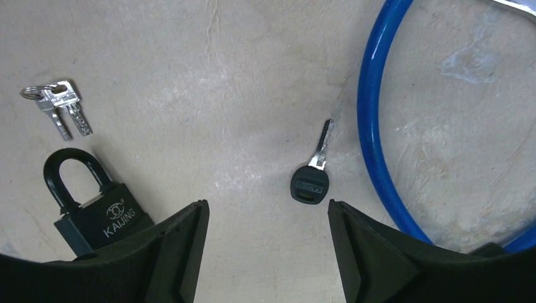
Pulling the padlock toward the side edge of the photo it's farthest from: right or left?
Right.
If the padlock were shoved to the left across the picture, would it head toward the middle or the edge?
The edge.
